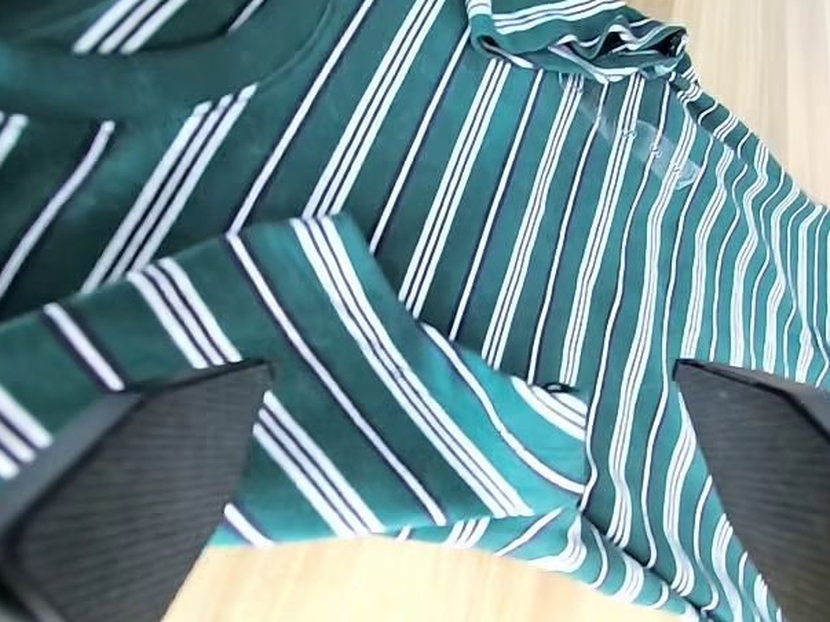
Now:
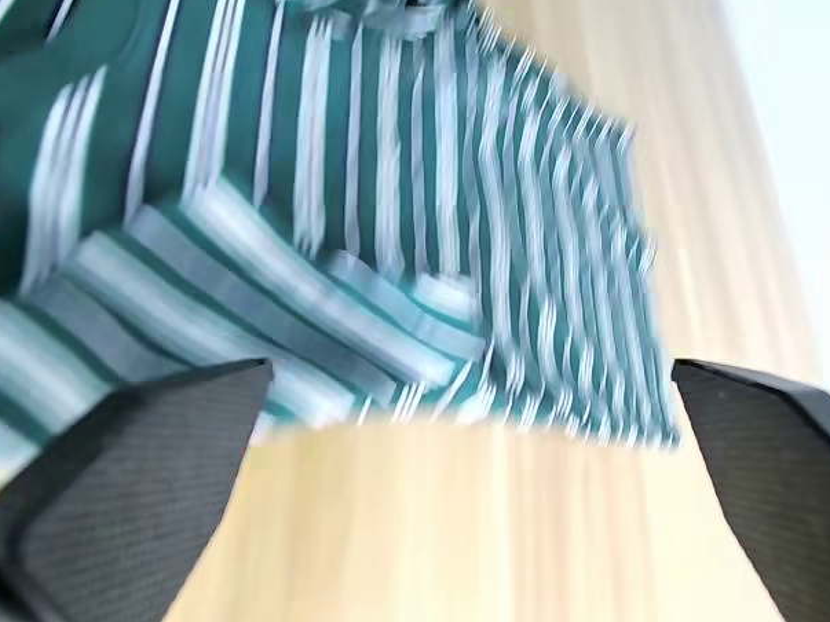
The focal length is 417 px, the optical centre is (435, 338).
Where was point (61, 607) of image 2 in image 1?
on the gripper
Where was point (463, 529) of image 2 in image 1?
out of view
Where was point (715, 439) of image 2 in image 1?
on the gripper
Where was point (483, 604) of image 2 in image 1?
out of view
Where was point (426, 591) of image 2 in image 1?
out of view
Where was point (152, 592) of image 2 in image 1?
on the gripper
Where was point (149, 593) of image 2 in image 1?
on the gripper
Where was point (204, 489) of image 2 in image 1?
on the gripper
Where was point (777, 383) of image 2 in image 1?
on the gripper
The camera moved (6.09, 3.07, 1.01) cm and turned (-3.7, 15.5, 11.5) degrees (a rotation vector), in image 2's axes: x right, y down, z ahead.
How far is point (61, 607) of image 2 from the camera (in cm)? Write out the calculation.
Match in image 1: it moves with the camera, so can't triangulate
Estimated depth ≈ 5.3 cm
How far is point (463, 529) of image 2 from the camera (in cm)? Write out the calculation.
Match in image 1: out of view, so can't triangulate
Estimated depth ≈ 20.6 cm
